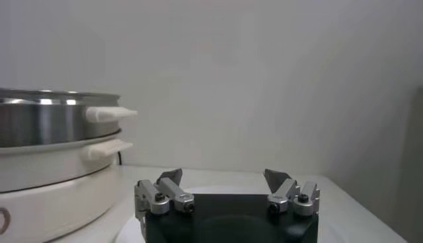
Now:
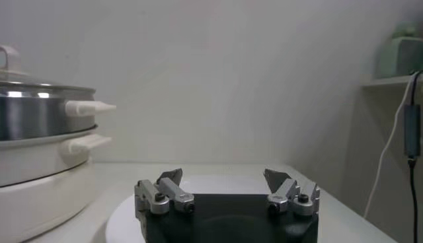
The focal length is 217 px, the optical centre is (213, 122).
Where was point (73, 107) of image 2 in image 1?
[93, 114]
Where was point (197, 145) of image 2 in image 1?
[223, 151]
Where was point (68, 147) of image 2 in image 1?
[88, 152]
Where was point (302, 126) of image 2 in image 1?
[341, 134]
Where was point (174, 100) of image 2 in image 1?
[200, 105]
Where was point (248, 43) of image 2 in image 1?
[279, 44]
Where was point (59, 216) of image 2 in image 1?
[80, 218]
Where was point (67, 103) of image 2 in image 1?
[88, 109]
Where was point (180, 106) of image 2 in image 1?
[206, 111]
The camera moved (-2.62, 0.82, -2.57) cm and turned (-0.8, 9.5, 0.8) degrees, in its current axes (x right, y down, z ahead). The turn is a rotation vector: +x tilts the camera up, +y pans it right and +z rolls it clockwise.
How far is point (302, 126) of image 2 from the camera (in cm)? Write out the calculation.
Same point in image 1: (341, 134)
Lens distortion: small
With the camera's turn undone = (341, 134) rotated by (0.8, -9.5, -0.8) degrees = (297, 129)
Disparity in x = 297 - 302 = -5 px, too small to triangulate
Estimated depth ≈ 74.2 cm
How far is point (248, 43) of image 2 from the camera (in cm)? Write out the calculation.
Same point in image 1: (279, 44)
Lens distortion: small
With the camera's turn undone = (279, 44) rotated by (0.8, -9.5, -0.8) degrees = (240, 43)
Disparity in x = 240 - 248 = -8 px, too small to triangulate
Estimated depth ≈ 68.8 cm
